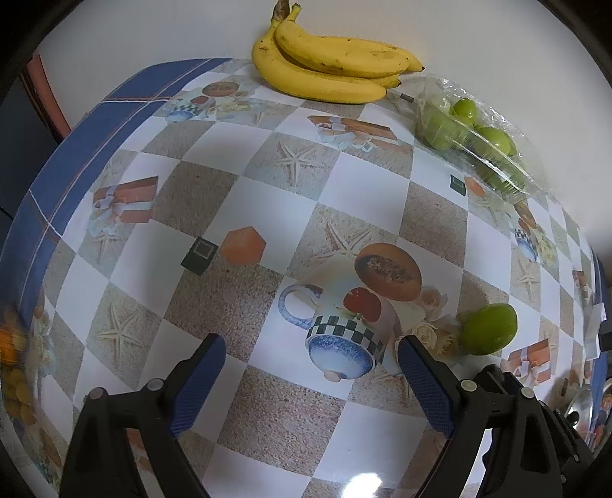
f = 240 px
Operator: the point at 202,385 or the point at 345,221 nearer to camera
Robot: point at 202,385
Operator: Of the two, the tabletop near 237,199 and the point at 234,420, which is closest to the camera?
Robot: point at 234,420
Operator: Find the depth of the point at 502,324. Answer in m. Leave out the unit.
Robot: 0.120
